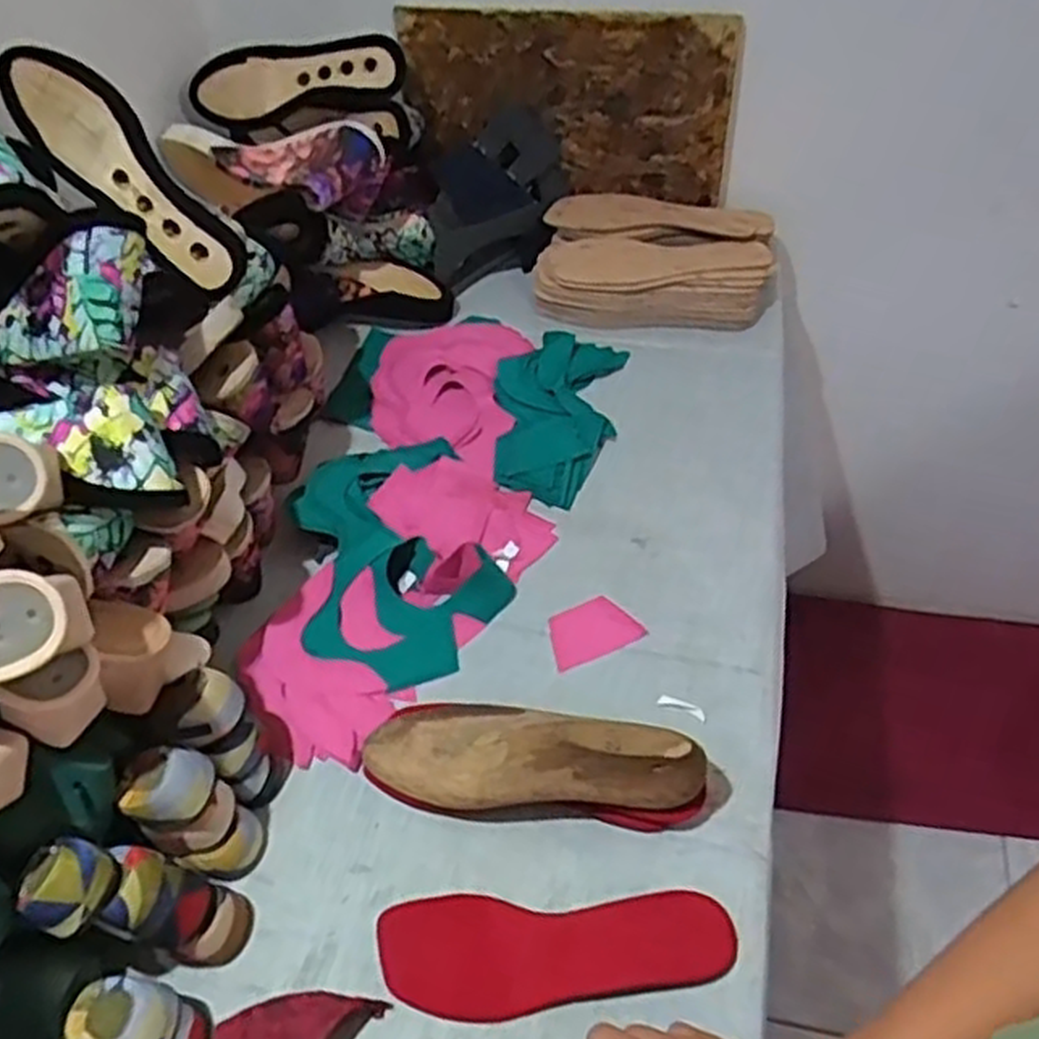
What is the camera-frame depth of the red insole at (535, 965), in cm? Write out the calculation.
Edge pixels: (378, 959), (736, 956)
Actual size across the line of sight: about 24.2 cm
Apparent size = sqrt((736 - 378)^2 + (959 - 956)^2) = 358 px
Focal length: about 900 px
Depth = focal length * actual size / apparent size = 900 * 24.2 / 358 = 60.8 cm
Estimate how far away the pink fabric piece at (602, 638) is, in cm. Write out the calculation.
Edge pixels: (555, 664), (644, 626)
Actual size across the line of sight: about 8.4 cm
Apparent size = sqrt((644 - 555)^2 + (664 - 626)^2) = 97 px
Depth = focal length * actual size / apparent size = 900 * 8.4 / 97 = 77.9 cm
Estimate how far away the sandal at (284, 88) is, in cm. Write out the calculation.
Edge pixels: (187, 97), (404, 59)
Actual size across the line of sight: about 24.4 cm
Apparent size = sqrt((404 - 187)^2 + (97 - 59)^2) = 220 px
Depth = focal length * actual size / apparent size = 900 * 24.4 / 220 = 99.8 cm
